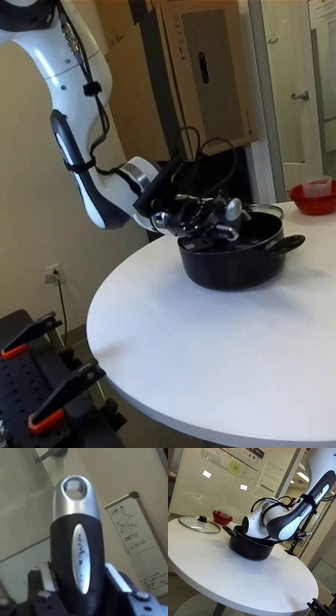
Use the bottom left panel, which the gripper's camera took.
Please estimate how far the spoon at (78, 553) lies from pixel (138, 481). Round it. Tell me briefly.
Straight-line distance, the spoon at (78, 553) to pixel (138, 481): 1.6m.
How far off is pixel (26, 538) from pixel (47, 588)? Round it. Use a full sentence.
The distance from pixel (47, 588) to pixel (26, 538) is 1.5m.
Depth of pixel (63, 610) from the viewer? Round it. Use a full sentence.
Along the camera's viewing axis, pixel (63, 610) is 0.1m out.
